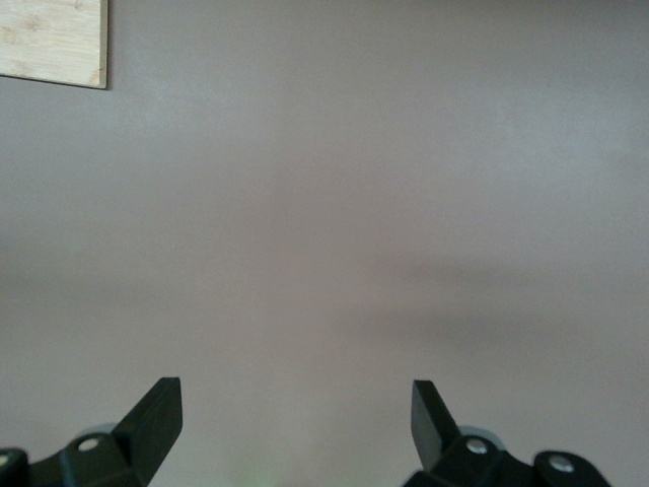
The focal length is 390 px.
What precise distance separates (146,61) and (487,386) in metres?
0.678

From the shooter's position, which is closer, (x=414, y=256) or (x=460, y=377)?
(x=414, y=256)

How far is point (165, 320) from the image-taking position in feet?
1.919

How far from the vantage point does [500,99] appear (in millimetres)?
525

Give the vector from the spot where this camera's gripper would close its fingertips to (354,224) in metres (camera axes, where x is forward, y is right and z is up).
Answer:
(0.395, 0.050, 0.089)

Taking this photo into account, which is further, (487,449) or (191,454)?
(191,454)

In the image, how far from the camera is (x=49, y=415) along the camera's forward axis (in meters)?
0.614

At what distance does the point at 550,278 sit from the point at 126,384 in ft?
2.175

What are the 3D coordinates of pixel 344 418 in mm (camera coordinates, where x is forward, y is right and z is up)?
(620, 27, -275)

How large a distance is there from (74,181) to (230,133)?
0.230 m

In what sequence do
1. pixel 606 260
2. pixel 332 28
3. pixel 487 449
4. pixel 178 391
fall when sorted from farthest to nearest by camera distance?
pixel 606 260, pixel 332 28, pixel 178 391, pixel 487 449

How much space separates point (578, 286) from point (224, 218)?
52.7cm

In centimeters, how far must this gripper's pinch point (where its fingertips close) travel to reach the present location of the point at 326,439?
52.9

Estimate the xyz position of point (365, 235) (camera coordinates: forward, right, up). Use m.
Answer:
(0.563, 0.055, 0.013)

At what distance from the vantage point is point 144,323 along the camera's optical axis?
586 mm

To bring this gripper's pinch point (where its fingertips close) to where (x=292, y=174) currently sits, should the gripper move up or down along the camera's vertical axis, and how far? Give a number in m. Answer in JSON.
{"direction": "up", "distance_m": 0.158}

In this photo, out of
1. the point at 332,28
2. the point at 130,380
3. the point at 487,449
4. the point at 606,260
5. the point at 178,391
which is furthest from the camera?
the point at 130,380

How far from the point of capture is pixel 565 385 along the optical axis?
1.992ft

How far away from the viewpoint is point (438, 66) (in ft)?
1.696

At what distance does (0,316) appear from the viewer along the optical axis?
58.0 cm

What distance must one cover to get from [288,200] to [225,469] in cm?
45.2

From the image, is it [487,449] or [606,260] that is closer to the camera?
[487,449]

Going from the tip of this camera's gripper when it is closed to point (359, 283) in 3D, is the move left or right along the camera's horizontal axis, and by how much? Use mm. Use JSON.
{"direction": "right", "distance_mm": 58}

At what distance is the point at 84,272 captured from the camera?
1.867 feet

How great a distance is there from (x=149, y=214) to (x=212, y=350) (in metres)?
0.222

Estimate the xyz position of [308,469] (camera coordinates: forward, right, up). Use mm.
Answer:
(639, -30, -367)

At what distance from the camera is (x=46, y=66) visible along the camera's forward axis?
50.4cm
